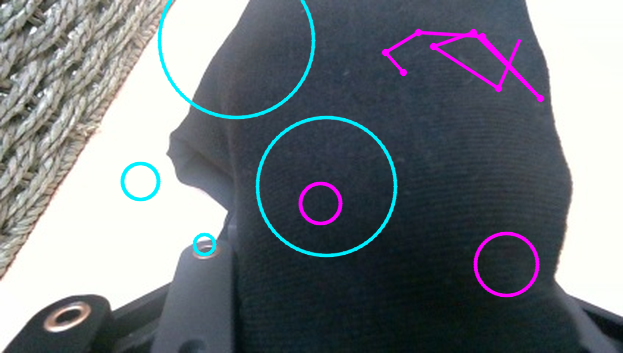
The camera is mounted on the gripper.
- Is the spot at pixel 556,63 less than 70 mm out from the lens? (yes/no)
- no
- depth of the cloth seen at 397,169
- 58 mm
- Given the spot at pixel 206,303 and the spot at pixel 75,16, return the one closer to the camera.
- the spot at pixel 206,303
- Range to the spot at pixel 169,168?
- 136 mm
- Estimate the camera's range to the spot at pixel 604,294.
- 119 mm
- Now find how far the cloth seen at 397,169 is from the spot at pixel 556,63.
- 153 mm
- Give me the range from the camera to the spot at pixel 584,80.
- 152 mm
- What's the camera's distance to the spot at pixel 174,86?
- 152 mm
